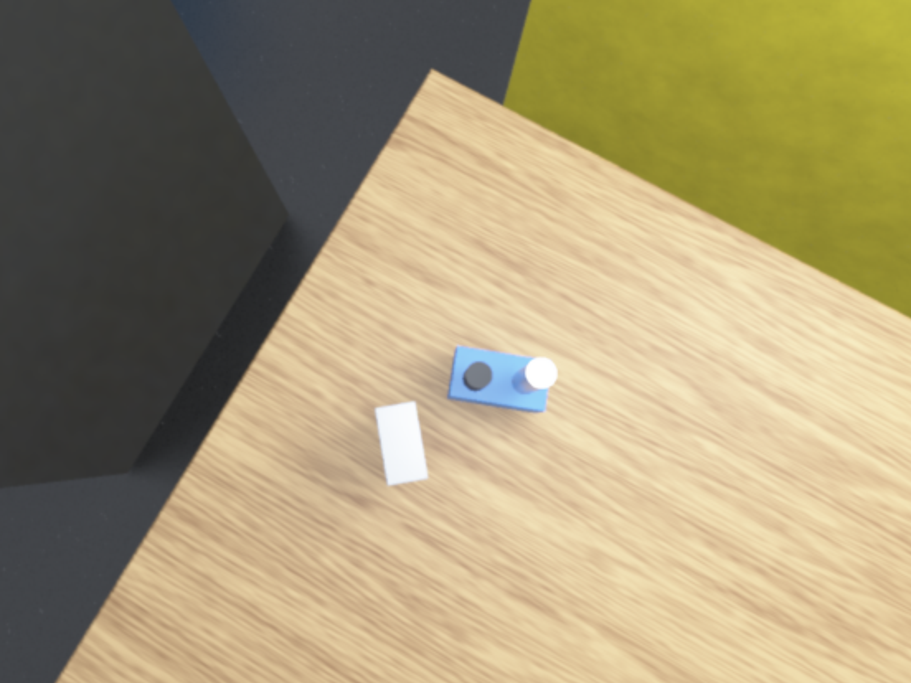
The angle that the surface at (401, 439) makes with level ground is 0 degrees.
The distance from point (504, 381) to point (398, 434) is 95 millimetres.
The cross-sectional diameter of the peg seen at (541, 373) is 19 millimetres.
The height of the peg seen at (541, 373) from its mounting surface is 64 millimetres.
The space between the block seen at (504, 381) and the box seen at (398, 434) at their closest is 26 millimetres.
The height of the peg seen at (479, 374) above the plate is 30 millimetres.
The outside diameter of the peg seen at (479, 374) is 19 millimetres.
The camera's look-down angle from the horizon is 81 degrees.
